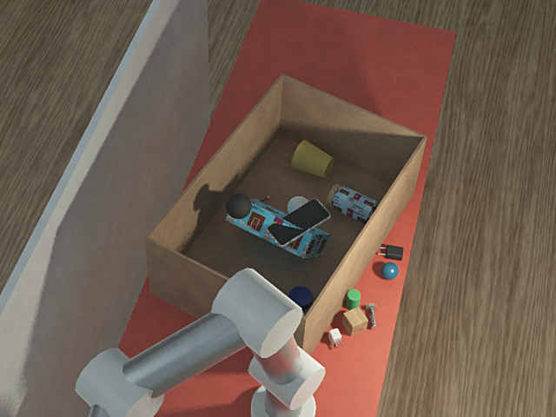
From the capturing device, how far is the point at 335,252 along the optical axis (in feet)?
7.822

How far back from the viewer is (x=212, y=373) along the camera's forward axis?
217.0cm

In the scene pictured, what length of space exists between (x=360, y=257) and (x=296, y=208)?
205 mm

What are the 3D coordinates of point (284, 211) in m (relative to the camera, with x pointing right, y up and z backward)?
(0.016, -0.008, -2.456)

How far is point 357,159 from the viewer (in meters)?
2.520

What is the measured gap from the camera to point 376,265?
93.26 inches

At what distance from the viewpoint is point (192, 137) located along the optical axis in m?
3.285

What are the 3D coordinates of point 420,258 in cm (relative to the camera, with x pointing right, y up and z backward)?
(46.4, -16.3, -320.0)

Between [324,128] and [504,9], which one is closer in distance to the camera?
[324,128]

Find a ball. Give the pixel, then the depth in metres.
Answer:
(238, 206), 2.216 metres

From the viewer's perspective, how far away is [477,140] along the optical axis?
11.598 feet

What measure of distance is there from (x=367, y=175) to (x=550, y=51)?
1.635 metres

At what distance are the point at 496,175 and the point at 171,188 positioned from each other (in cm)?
114.4

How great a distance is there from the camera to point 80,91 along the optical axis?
11.830ft

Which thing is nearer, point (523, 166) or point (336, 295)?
point (336, 295)

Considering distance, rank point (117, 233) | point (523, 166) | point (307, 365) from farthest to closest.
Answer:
point (523, 166) → point (117, 233) → point (307, 365)

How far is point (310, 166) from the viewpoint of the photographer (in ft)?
8.143

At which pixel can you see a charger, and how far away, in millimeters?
(393, 252), 2367 millimeters

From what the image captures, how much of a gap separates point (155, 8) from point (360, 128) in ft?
2.056
